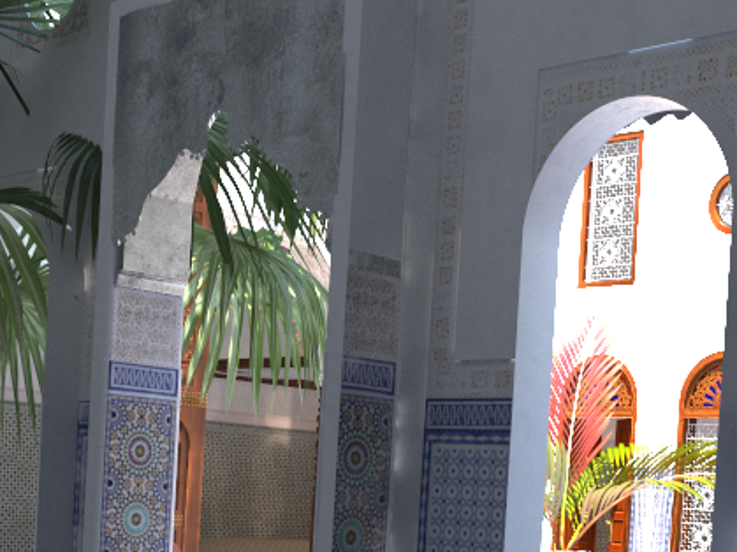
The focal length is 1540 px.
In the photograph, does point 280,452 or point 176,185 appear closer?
point 176,185

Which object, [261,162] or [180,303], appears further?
[261,162]

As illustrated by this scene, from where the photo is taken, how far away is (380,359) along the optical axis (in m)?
4.53

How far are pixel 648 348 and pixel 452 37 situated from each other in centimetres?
538

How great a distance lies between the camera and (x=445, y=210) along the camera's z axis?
178 inches

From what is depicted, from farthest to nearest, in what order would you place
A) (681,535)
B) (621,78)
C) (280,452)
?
(280,452) > (681,535) > (621,78)

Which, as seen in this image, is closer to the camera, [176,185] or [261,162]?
[176,185]

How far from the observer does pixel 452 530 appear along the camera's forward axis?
14.1 ft

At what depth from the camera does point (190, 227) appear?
17.7 feet

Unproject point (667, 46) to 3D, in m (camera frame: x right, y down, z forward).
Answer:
(0.76, -0.57, 4.01)

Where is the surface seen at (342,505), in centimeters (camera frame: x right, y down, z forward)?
(-8, 65, 439)

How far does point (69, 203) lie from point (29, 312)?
5.35ft

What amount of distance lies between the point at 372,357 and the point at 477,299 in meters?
0.37

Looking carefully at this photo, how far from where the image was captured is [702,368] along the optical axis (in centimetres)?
934

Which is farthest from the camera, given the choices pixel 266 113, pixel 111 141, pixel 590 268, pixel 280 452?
pixel 280 452

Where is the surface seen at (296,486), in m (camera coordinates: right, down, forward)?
(-0.58, 1.66, 12.22)

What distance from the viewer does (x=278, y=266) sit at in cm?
585

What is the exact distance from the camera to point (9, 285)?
5854 millimetres

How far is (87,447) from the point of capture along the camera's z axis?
18.8 feet

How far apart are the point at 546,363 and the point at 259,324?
333 centimetres

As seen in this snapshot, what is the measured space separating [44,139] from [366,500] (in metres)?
2.39

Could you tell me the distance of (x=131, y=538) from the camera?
5177 mm

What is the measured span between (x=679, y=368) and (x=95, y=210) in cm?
478
